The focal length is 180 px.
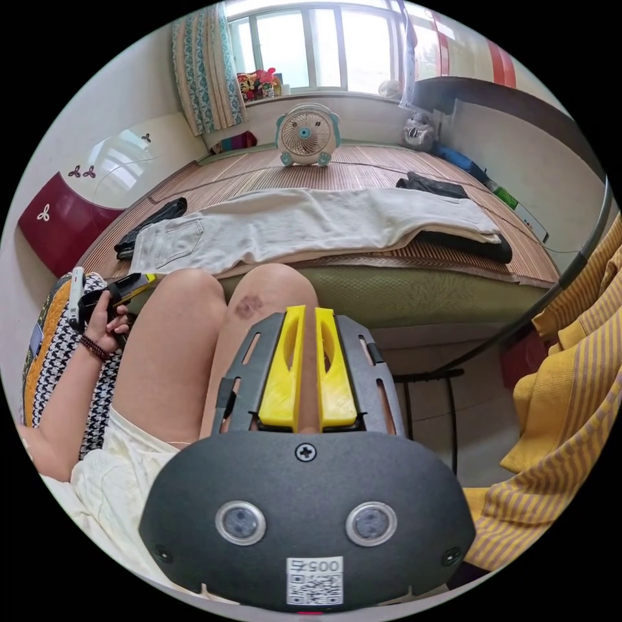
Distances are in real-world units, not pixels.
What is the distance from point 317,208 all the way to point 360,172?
0.470 m

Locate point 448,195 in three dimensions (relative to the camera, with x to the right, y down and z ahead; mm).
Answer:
(497, -436, 467)

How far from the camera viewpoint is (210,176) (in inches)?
36.90

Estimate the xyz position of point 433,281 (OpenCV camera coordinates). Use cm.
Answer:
(28.8, -7.9, 37.4)

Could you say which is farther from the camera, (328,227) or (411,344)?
(411,344)

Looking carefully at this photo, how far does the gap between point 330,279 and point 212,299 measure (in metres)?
0.258

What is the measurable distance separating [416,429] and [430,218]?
2.763ft

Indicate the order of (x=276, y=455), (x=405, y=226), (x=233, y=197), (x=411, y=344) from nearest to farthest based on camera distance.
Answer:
(x=276, y=455)
(x=405, y=226)
(x=233, y=197)
(x=411, y=344)

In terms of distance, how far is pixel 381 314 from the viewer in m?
0.422

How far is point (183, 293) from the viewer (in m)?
0.305

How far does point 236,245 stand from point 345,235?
28.7 centimetres

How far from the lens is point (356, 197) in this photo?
49.1 centimetres

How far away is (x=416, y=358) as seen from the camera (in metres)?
0.823

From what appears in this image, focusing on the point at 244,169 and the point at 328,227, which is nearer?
the point at 328,227

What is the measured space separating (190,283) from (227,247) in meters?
0.178

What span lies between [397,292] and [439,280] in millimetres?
115

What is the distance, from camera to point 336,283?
401 millimetres

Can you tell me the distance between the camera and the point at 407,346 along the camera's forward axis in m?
0.851

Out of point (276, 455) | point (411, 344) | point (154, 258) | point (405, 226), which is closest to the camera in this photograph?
point (276, 455)

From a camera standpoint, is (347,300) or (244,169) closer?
(347,300)

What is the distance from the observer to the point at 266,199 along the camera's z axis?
0.509 m

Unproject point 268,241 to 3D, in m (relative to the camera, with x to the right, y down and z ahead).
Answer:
(-0.114, -0.191, 0.447)

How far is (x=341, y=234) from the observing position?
42.3 cm
